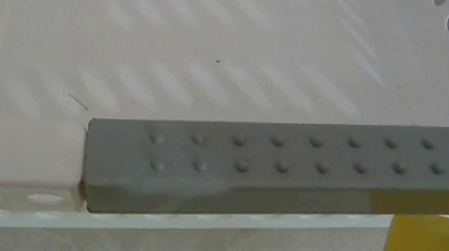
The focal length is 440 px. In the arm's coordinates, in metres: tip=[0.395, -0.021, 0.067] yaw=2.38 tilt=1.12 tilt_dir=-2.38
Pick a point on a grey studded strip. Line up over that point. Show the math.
Grey studded strip: at (301, 164)
Going straight down, the gripper lands at: (163, 238)
Error right in the picture ≈ 0.018 m
Error up in the picture ≈ 0.002 m
Picture right, in the arm's axes = (cos(yaw), sin(yaw)) = (cos(2.38), sin(2.38)) = (-0.724, 0.690)
Picture up, in the arm's axes = (-sin(yaw), cos(yaw)) = (-0.690, -0.724)
Move = error right * picture right + error up * picture up = 0.018 * (-0.724, 0.690) + 0.002 * (-0.690, -0.724) = (-0.014, 0.011) m
Target = tip + move = (0.395, -0.021) + (-0.014, 0.011) = (0.381, -0.010) m
Length of the move = sqrt((-0.014)^2 + 0.011^2) = 0.018 m
Lined up to begin with (within 0.02 m)? 0.018 < 0.02, so yes
